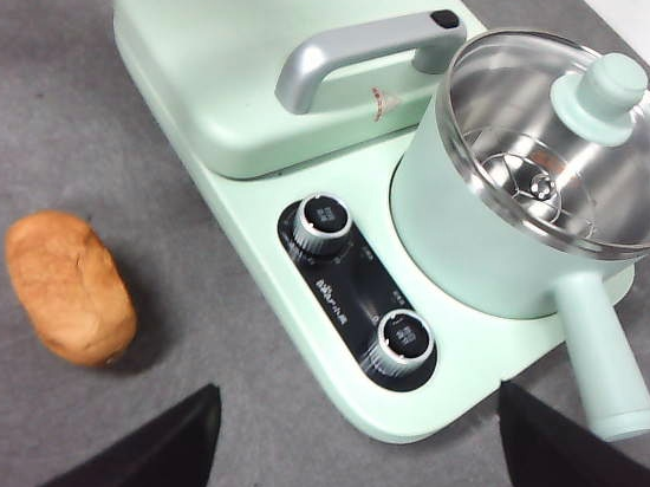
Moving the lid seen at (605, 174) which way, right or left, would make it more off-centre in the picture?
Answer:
Right.
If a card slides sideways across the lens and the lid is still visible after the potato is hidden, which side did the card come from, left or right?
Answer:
Left.
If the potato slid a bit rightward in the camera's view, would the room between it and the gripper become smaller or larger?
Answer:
Smaller.
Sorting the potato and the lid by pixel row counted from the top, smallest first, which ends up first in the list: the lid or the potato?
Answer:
The lid.
